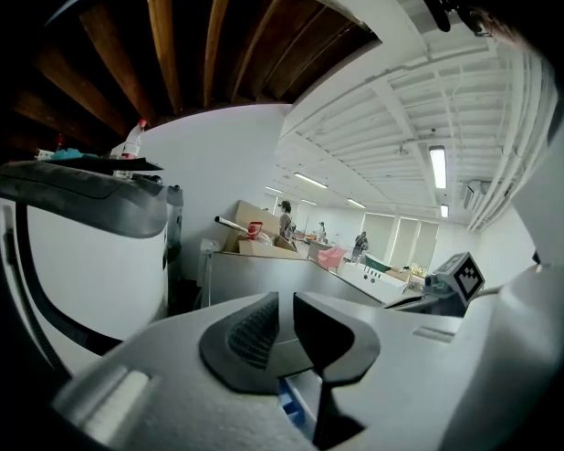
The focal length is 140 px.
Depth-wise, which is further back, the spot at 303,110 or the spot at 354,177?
The farther one is the spot at 354,177.
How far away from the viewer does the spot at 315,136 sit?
I'd estimate 7.5 feet.
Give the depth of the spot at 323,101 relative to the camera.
I'd say 3.9 feet.
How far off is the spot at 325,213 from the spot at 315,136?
I'd say 14.9 feet.
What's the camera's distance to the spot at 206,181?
It's 4.3 feet away.
